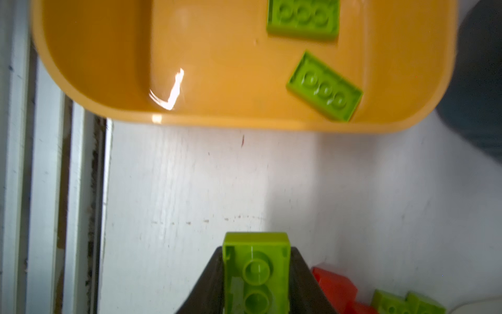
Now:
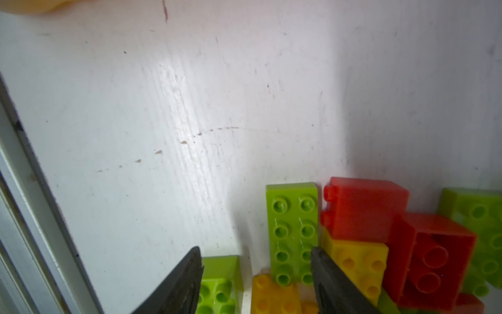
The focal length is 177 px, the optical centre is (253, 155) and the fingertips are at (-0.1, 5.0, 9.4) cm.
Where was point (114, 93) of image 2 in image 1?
[190, 174]
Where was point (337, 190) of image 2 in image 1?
[318, 277]
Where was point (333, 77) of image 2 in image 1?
[326, 206]
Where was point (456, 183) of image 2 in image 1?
[382, 287]
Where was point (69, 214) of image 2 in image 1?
[111, 249]
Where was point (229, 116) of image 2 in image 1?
[262, 211]
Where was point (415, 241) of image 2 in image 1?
out of view
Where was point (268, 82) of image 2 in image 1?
[290, 198]
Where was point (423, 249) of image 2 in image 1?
out of view
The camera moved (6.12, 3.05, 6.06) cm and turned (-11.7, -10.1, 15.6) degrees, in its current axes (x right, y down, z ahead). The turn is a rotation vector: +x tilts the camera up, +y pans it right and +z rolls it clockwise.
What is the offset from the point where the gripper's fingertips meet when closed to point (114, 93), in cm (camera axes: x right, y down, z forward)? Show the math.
Match in image 1: (190, 174)
Lens distortion: small
Without the rotation = (190, 174) rotated by (11.7, 10.1, -15.6) degrees = (226, 149)
Disparity in x = 226 - 114 = 112 px
Pixels from centre = 226 - 253 = -27 px
Depth = (focal length * move right - pixels from centre * move ahead) / disparity = (177 * 6.12 - (-27) * 6.06) / 112 = (1083.24 - (-163.62)) / 112 = 1246.86 / 112 = 11.1 cm
Right of the camera: about -8.8 cm
Down from the camera: about -3.6 cm
Offset = (right, down, depth) - fingertips = (-8.8, -3.6, 11.1) - (-0.1, 5.0, 9.4) = (-8.7, -8.6, 1.7) cm
Is that point where the fingertips would close? no
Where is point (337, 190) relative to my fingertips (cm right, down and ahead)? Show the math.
Match in image 1: (318, 277)
Lens distortion: small, but non-square pixels can throw off triangulation
Depth by eye: about 10.3 cm
Right of the camera = (x - centre x) * depth / focal length = (337 - 253) * 10.3 / 177 = 4.9 cm
Down from the camera = (y - centre y) * depth / focal length = (190 - 155) * 10.3 / 177 = 2.0 cm
Offset = (right, down, depth) - fingertips = (4.9, 2.0, 10.3) - (-0.1, 5.0, 9.4) = (5.0, -3.0, 0.9) cm
Is that point where the fingertips would close? no
